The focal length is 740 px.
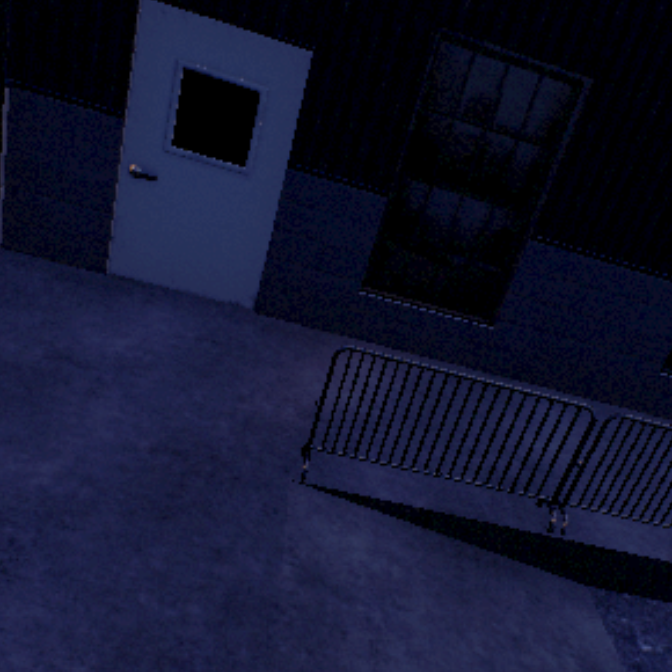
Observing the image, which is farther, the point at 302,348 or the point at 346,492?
the point at 302,348

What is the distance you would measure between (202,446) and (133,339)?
1.68 meters

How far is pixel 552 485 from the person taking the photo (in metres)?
6.13

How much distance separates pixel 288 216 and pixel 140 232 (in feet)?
4.87

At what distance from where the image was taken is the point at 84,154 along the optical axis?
731 centimetres

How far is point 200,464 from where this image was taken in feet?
16.5

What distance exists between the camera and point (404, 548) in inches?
196

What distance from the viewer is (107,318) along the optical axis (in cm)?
679

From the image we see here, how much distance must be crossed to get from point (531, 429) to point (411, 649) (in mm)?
3485

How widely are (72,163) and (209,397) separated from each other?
287 centimetres

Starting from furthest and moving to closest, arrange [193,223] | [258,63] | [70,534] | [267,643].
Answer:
1. [193,223]
2. [258,63]
3. [70,534]
4. [267,643]

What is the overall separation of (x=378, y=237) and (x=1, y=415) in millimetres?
4071

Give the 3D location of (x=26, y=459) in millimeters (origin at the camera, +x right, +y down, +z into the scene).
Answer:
(-1897, 788, 4585)

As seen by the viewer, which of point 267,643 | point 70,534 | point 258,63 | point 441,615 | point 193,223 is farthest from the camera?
point 193,223

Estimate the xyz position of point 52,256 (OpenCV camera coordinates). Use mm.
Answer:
(-2784, -726, 7652)

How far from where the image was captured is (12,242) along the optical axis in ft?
24.9

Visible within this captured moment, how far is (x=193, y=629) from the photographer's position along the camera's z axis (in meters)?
3.63

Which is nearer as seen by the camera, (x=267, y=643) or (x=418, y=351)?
(x=267, y=643)

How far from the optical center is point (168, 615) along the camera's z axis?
368 centimetres

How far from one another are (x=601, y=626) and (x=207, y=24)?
19.6 feet

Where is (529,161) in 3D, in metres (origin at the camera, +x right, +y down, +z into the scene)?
(1.91, -1.65, 7.51)

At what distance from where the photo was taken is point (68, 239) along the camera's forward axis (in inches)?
299

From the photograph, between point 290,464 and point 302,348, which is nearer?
point 290,464
